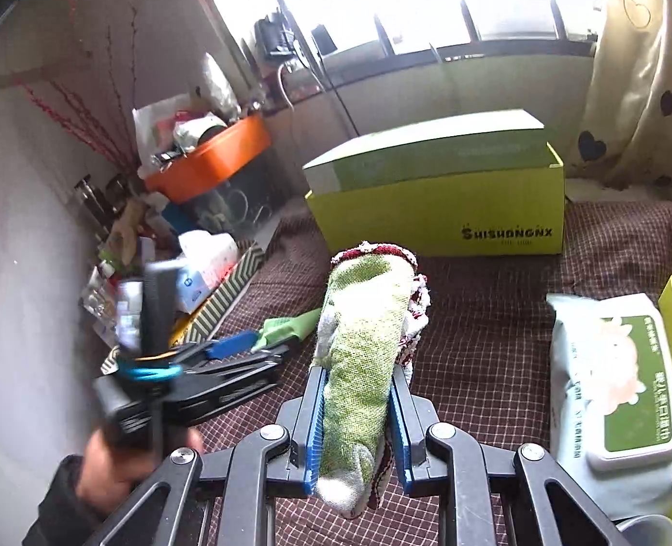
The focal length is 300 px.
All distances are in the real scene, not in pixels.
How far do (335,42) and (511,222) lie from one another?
0.440 m

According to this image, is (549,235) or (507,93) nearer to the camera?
(549,235)

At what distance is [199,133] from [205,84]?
14.4cm

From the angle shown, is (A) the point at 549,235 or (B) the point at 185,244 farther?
(B) the point at 185,244

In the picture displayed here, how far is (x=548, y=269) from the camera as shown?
0.770 ft

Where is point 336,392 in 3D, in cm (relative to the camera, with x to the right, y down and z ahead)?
(0.0, 4.1, 9.8)

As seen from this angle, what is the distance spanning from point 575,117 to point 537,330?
13.92 inches

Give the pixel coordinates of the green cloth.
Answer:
(286, 330)

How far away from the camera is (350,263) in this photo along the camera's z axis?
129 mm

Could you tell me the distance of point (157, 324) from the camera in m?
0.157

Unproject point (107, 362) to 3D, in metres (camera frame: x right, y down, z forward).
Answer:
(-0.443, 0.157, 0.426)

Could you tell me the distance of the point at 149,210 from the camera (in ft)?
1.912

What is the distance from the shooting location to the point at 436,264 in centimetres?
30.3

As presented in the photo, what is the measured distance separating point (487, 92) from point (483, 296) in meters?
0.326

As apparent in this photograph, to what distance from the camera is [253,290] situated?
1.356 ft

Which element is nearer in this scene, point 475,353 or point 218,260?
point 475,353

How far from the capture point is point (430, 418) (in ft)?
0.268

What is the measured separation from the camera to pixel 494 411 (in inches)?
6.73
